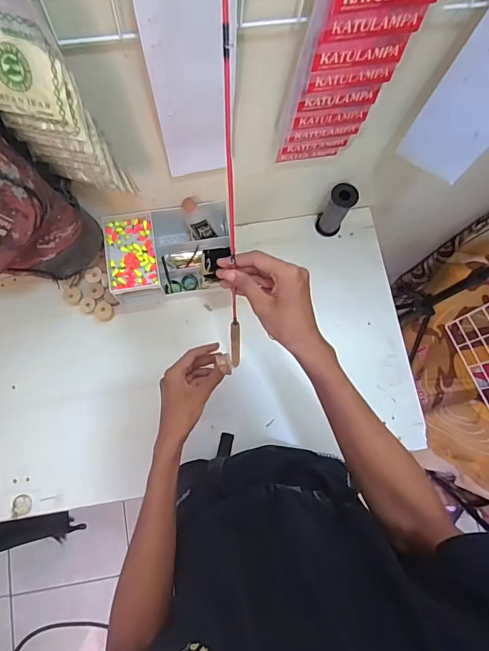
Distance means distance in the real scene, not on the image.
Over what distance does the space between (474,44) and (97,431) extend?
0.775m

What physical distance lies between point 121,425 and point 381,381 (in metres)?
0.506

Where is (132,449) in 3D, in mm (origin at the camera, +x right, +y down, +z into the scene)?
(-214, 237, 726)

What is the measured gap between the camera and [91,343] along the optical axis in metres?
0.732

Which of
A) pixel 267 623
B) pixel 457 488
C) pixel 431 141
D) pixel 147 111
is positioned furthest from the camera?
pixel 457 488

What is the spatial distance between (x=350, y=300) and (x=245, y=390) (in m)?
0.287

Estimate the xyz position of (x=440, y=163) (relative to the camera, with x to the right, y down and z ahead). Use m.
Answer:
(0.278, -0.231, 0.582)

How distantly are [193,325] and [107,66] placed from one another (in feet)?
1.483

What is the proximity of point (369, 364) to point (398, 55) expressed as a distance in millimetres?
507

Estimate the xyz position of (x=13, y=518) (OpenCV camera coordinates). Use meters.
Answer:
(-0.408, 0.340, 0.655)

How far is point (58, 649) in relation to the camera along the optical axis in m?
1.099

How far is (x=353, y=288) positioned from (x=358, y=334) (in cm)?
9.8

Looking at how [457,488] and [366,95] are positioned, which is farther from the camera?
[457,488]

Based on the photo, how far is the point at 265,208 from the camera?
79.3cm

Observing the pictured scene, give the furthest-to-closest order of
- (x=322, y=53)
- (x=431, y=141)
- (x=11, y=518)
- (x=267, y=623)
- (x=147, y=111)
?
(x=11, y=518) > (x=431, y=141) > (x=147, y=111) > (x=322, y=53) > (x=267, y=623)

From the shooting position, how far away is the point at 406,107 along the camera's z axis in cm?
58.2

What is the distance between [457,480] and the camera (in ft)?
4.194

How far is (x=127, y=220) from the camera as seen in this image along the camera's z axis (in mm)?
710

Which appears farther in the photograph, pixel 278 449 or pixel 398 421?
pixel 398 421

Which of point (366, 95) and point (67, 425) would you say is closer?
point (366, 95)

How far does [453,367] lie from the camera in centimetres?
118.6

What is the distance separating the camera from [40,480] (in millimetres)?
676

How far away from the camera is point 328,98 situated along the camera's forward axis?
48.3 cm
